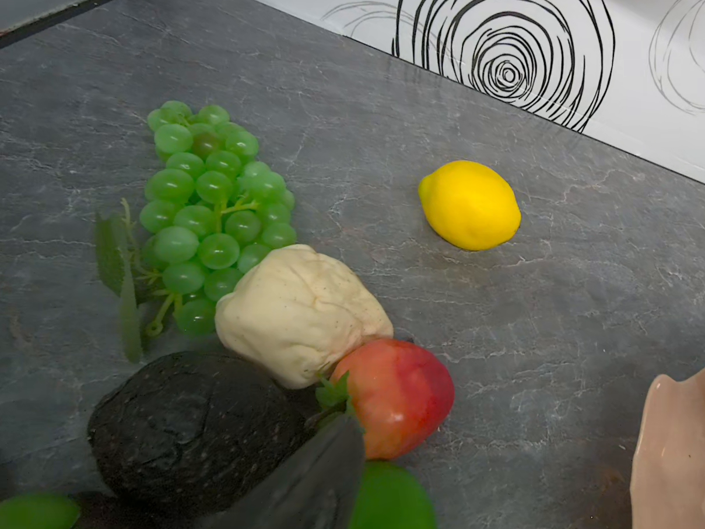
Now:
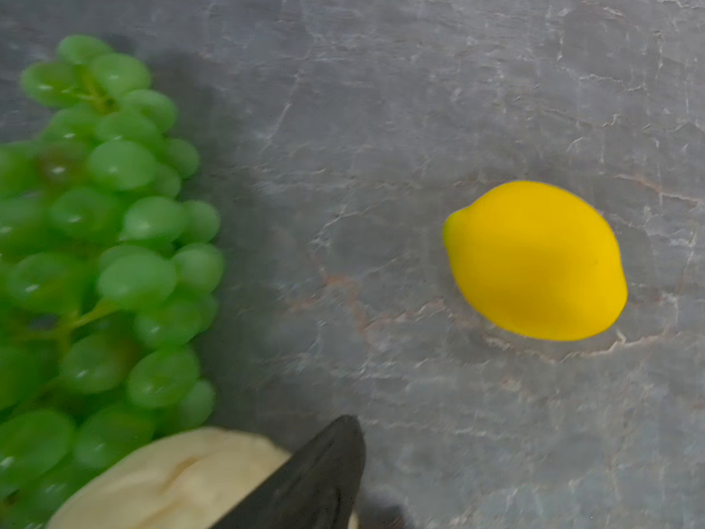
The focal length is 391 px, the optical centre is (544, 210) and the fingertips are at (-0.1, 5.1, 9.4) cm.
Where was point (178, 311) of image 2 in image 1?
[282, 208]
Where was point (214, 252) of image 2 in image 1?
[289, 192]
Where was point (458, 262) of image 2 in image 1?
[431, 196]
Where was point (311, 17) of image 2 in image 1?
[307, 107]
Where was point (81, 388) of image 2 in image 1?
[241, 232]
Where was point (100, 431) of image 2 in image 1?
[253, 252]
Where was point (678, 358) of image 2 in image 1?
[556, 268]
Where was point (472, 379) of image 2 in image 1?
[440, 277]
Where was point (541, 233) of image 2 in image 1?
[474, 175]
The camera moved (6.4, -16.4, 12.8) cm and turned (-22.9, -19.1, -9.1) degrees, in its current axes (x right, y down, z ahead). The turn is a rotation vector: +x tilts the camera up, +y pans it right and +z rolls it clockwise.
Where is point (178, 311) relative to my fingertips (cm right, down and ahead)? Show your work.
Match in image 1: (282, 208)
Lens distortion: small
Corrected for the turn = (282, 208) rotated by (22.9, 19.1, 9.1) degrees = (442, 24)
Disparity in y = 24 − 311 = -287 px
Pixels from centre = 24 − 210 = -186 px
Depth = (focal length × move down − pixels from centre × move ahead) ÷ disparity = (391 × (-16.4) − (-186) × 12.8) ÷ (-287) = (-6412.4 − (-2380.8)) ÷ (-287) = -4031.6 ÷ (-287) = 14.0 cm
Right of the camera ≈ -13.2 cm
Down from the camera ≈ 3.4 cm
Offset = (right, down, depth) − fingertips = (-13.2, 3.4, 14.0) − (-0.1, 5.1, 9.4) = (-13.1, -1.7, 4.6) cm
If I closed now, would that point be between the fingertips? no
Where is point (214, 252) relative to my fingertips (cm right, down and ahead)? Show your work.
Match in image 1: (289, 192)
Lens distortion: small
Corrected for the turn = (289, 192) rotated by (22.9, 19.1, 9.1) degrees = (447, 7)
Disparity in y = 7 − 252 = -245 px
Pixels from centre = 7 − 210 = -203 px
Depth = (focal length × move down − pixels from centre × move ahead) ÷ disparity = (391 × (-16.4) − (-203) × 12.8) ÷ (-245) = (-6412.4 − (-2598.4)) ÷ (-245) = -3814 ÷ (-245) = 15.6 cm
Right of the camera ≈ -13.2 cm
Down from the camera ≈ 1.5 cm
Offset = (right, down, depth) − fingertips = (-13.2, 1.5, 15.6) − (-0.1, 5.1, 9.4) = (-13.1, -3.6, 6.2) cm
If I closed now, would that point be between the fingertips? no
